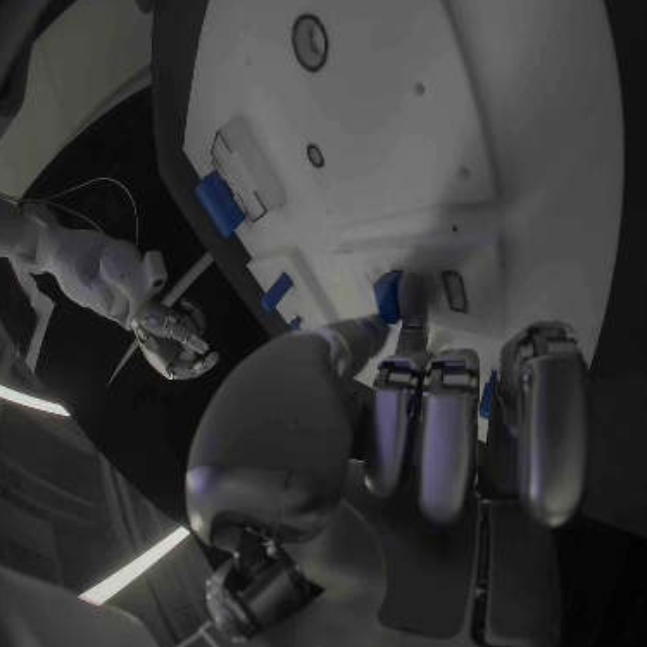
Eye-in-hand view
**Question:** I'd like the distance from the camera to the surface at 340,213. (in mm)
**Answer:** 141

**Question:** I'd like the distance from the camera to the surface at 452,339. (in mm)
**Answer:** 151

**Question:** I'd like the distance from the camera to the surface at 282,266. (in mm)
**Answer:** 252

